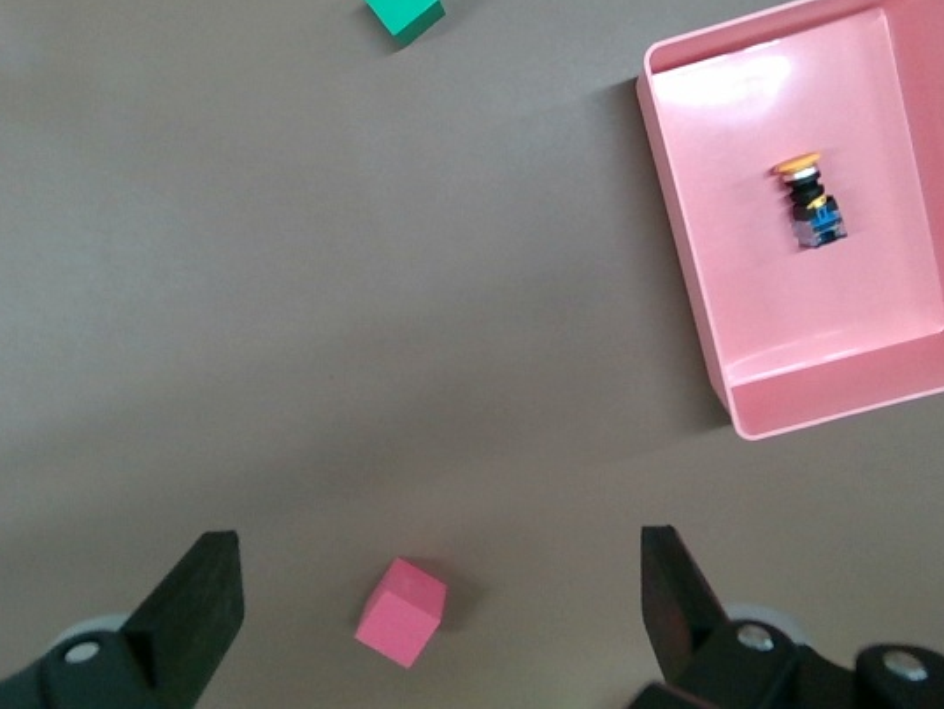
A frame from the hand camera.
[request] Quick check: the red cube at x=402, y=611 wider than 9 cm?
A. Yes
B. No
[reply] B
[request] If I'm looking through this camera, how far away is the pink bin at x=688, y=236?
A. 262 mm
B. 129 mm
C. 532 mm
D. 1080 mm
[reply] C
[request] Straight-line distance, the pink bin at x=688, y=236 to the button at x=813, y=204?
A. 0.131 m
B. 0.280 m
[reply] A
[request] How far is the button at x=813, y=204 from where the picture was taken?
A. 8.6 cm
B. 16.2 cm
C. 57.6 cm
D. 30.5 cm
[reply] C
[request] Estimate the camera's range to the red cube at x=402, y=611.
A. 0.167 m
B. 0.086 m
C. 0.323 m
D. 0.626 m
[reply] D
